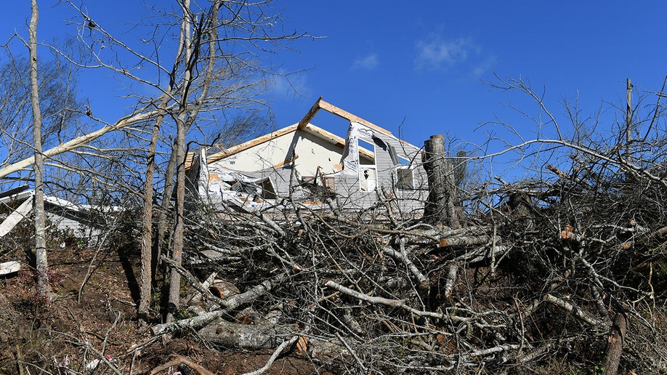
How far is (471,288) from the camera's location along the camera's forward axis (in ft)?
20.4

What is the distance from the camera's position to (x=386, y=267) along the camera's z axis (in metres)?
6.66

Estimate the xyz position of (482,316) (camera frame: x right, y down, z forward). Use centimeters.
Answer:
(170, 148, 605)

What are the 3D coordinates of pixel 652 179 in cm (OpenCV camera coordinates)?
(359, -9, 595)

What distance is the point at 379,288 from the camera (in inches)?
255

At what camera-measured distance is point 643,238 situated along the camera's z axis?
6.50m

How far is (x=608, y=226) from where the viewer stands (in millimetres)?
6539

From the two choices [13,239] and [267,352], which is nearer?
[267,352]

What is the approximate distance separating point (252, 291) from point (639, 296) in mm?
4637

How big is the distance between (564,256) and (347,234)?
2.66 m

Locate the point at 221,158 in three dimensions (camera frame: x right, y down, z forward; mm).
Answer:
(-3035, -781, 14398)

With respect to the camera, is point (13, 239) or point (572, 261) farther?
point (13, 239)

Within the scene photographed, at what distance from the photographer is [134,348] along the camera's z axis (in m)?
5.78

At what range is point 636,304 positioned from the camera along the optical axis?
21.0 ft

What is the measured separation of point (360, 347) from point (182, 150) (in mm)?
3192

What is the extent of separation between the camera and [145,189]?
693 cm

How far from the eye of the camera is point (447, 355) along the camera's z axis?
5391 mm

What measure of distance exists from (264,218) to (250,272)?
0.79m

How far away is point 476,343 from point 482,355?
449mm

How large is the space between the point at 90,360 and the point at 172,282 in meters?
1.19
